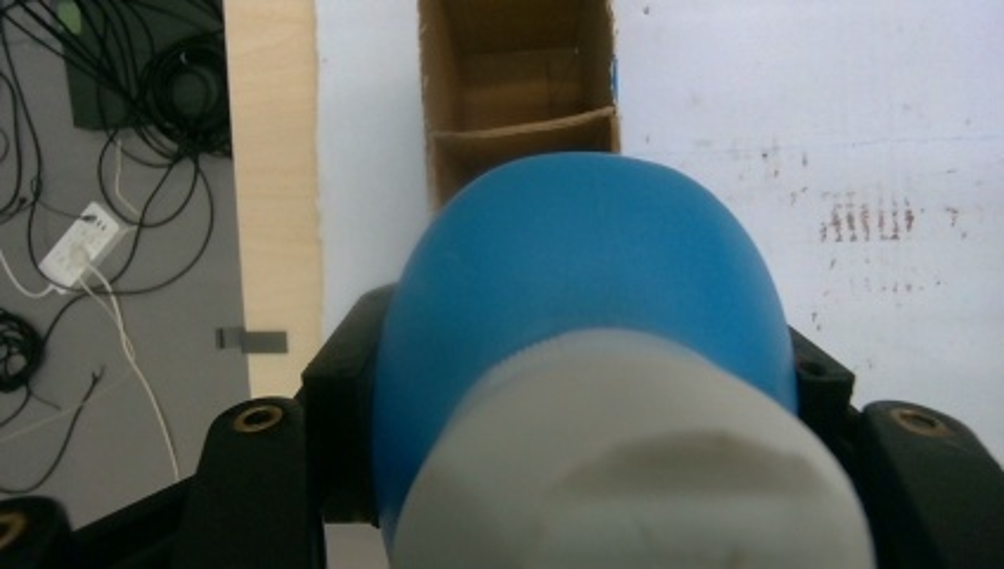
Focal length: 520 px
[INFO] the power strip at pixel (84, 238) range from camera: 117.1 centimetres.
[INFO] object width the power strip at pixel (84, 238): 10.4 centimetres.
